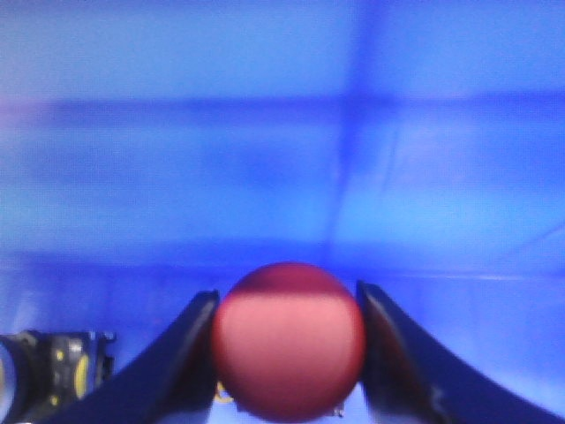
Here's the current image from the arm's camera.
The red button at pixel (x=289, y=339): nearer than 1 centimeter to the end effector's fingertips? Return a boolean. false
